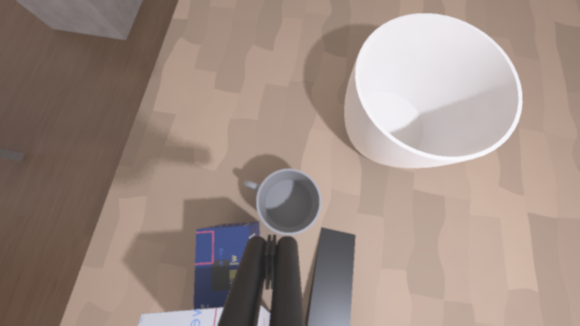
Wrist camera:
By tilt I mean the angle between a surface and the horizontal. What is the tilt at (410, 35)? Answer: ~86°
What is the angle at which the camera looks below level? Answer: ~77°
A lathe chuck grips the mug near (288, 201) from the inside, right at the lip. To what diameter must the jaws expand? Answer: ~8.8 cm
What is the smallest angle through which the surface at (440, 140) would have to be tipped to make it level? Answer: ~73°
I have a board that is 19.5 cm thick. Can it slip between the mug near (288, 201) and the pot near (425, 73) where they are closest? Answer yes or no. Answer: no
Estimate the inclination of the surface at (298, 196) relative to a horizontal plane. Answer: ~0°
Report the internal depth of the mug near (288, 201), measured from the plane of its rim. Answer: ~8.8 cm
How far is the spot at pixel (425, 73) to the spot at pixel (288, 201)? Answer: ~34.6 cm
